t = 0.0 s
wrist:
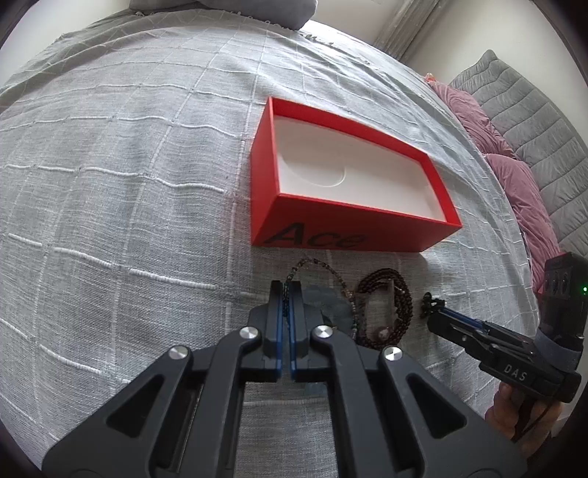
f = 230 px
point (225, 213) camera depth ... 15.2 centimetres
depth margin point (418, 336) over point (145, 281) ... 4.6 centimetres
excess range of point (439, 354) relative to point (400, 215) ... 2.9 centimetres
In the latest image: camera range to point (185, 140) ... 17.1 centimetres
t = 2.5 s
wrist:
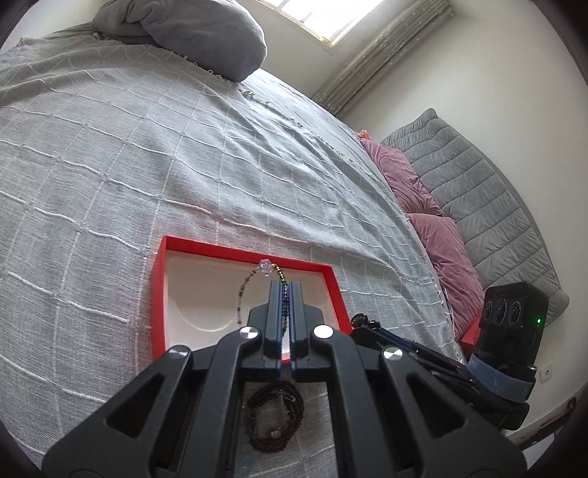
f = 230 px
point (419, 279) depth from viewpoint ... 59.1 centimetres
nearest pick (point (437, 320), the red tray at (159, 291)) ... the red tray at (159, 291)
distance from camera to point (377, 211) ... 68.5 centimetres
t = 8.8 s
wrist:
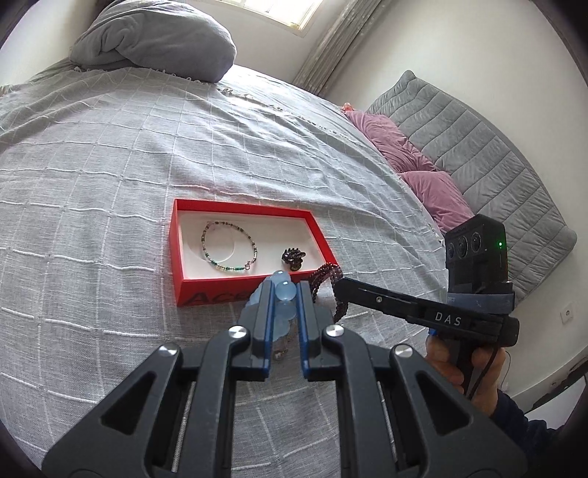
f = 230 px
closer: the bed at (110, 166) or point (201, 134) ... the bed at (110, 166)
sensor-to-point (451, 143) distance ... 103.6 centimetres
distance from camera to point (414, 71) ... 133.6 centimetres
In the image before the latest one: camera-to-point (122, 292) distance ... 14.3 centimetres
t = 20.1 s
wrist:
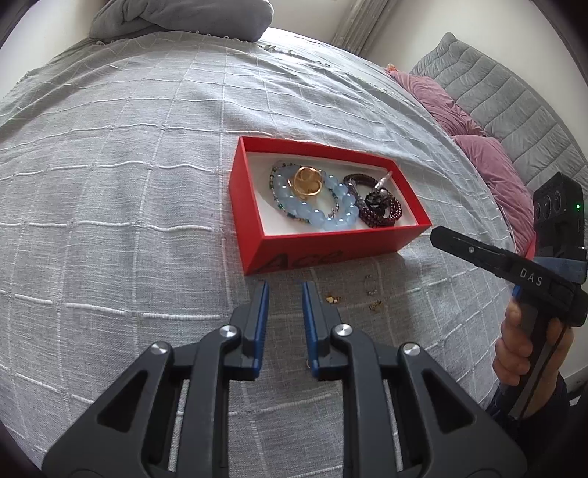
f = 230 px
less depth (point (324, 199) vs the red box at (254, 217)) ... the red box at (254, 217)
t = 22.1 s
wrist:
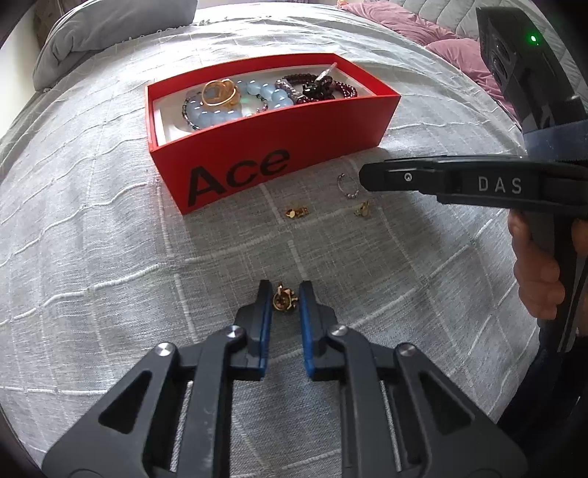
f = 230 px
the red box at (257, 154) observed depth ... 12.7 centimetres
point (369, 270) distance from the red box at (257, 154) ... 9.7 centimetres
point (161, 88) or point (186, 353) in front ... point (186, 353)
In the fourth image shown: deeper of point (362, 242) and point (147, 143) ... point (147, 143)
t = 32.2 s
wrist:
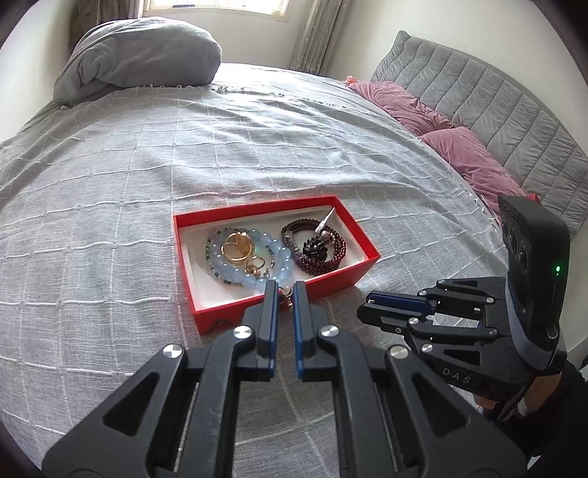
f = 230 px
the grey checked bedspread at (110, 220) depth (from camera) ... 21.5 centimetres
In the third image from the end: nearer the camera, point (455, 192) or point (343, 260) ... point (343, 260)
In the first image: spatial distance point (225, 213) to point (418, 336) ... 19.1 centimetres
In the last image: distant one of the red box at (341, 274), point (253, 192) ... point (253, 192)
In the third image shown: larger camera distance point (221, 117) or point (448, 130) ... point (448, 130)
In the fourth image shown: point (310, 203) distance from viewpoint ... 17.2 centimetres
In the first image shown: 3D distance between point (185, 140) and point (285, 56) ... 30.9 centimetres
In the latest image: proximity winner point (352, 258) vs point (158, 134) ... point (352, 258)
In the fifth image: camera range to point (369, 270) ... 13.1 centimetres
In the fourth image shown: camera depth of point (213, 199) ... 19.3 centimetres
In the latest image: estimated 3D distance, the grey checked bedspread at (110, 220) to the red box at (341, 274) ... 26.7 centimetres
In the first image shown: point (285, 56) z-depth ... 33.2 centimetres
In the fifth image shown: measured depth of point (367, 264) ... 13.3 centimetres
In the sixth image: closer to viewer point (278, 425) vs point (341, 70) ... point (278, 425)
